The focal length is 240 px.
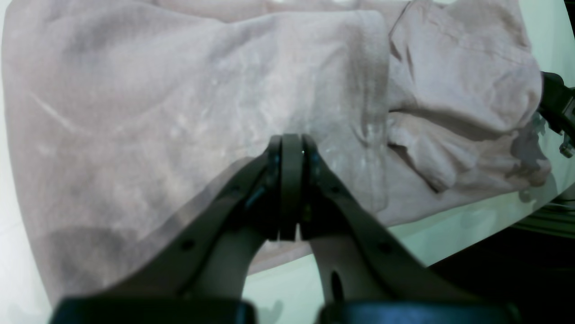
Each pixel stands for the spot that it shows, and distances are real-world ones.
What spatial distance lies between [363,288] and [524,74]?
0.312 meters

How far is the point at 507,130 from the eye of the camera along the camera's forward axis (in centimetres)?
23.6

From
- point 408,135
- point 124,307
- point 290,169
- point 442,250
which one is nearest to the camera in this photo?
point 124,307

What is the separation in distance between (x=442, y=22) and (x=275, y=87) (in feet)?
0.578

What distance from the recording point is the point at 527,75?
246 mm

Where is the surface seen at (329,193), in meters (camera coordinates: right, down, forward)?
(0.013, 0.010, 0.085)

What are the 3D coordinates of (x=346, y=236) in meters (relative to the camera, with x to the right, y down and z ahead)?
(0.016, 0.021, 0.072)

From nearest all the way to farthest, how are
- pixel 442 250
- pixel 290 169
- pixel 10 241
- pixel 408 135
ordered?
pixel 290 169 → pixel 10 241 → pixel 408 135 → pixel 442 250

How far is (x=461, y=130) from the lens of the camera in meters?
0.239

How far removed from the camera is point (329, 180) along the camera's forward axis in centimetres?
9.1

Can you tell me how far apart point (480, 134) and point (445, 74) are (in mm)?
80

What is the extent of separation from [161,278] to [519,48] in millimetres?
373

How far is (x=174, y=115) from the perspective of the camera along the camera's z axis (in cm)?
15.5

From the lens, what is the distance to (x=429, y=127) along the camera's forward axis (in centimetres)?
22.5

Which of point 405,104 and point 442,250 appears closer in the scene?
point 405,104

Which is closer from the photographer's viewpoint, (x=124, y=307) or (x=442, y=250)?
(x=124, y=307)

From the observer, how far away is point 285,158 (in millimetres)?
98

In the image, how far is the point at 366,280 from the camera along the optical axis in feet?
0.195

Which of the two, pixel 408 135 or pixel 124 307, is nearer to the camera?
pixel 124 307

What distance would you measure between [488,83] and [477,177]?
0.093 m

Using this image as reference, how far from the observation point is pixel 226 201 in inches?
3.14

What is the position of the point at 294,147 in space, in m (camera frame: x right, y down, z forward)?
(0.001, -0.007, 0.102)

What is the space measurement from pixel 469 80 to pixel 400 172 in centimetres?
10.8
